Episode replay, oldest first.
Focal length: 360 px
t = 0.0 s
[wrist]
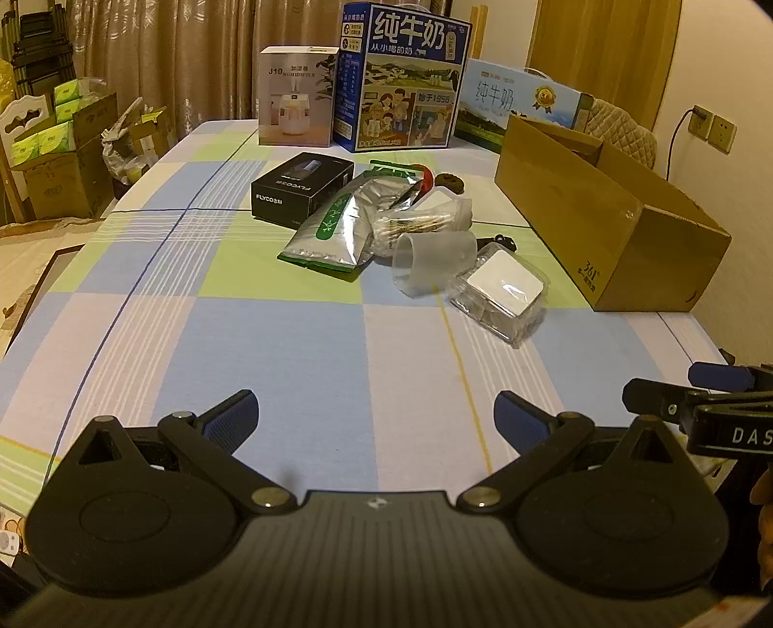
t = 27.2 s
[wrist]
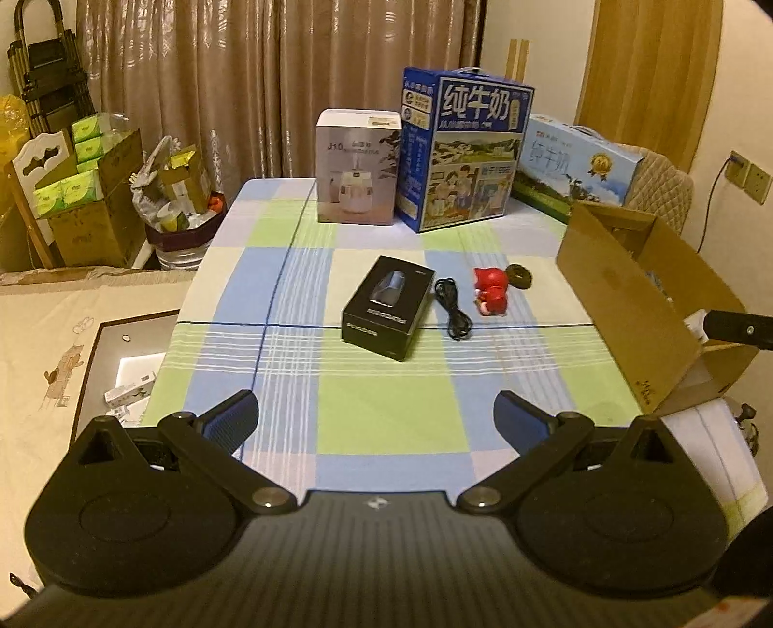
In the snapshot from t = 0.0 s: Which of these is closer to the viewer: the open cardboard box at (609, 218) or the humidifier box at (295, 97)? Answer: The open cardboard box is closer.
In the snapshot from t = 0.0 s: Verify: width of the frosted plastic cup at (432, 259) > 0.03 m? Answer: Yes
